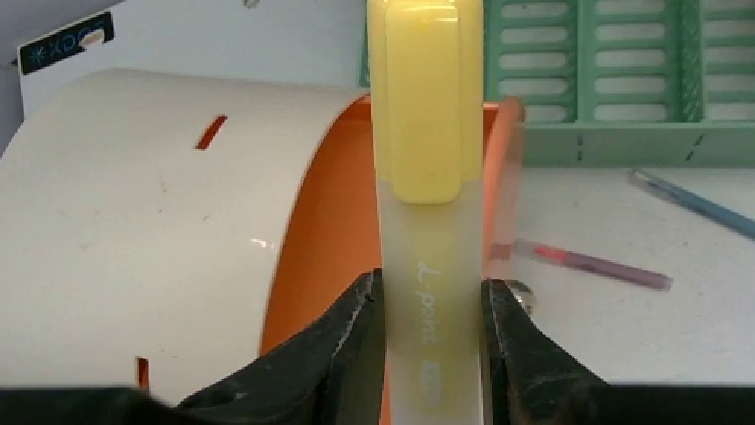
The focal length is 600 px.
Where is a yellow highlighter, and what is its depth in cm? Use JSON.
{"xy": [423, 19], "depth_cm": 11.8}
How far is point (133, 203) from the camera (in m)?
0.263
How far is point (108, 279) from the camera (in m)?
0.257
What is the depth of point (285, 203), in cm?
24.8
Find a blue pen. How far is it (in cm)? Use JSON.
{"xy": [690, 201], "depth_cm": 45.4}
